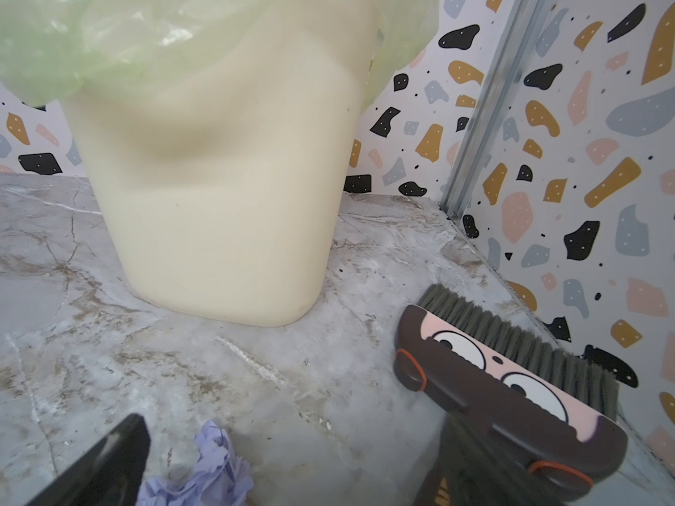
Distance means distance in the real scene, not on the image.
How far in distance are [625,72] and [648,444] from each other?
318mm

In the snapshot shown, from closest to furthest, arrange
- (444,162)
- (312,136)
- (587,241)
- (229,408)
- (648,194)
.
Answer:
(312,136) → (229,408) → (648,194) → (587,241) → (444,162)

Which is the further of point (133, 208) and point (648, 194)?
point (648, 194)

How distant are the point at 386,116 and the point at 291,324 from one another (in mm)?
344

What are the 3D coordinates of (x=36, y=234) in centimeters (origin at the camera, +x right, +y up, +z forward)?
(-33.4, 1.9, 29.0)

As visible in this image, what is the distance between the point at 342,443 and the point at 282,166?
0.165 m

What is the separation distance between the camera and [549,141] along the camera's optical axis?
15.95 inches

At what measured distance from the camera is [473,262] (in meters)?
0.388

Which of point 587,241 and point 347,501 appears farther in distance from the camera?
point 587,241

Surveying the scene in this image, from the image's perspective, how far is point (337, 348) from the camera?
0.251 m

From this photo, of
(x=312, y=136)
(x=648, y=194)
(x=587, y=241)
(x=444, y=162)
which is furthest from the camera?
(x=444, y=162)

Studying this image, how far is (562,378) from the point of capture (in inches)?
10.41

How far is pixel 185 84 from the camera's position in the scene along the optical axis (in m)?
0.136

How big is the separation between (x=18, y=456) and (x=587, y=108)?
55.5 cm

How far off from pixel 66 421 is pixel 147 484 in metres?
0.071

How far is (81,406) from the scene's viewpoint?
17.2cm

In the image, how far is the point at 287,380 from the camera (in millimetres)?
219

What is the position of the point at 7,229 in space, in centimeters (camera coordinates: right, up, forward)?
(-36.9, 2.4, 28.7)

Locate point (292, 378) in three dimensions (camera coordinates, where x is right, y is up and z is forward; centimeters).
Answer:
(-3.5, -8.8, 22.0)

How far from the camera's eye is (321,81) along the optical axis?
6.11 inches

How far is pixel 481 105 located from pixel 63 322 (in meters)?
0.558

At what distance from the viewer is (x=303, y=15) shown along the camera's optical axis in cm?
13.5
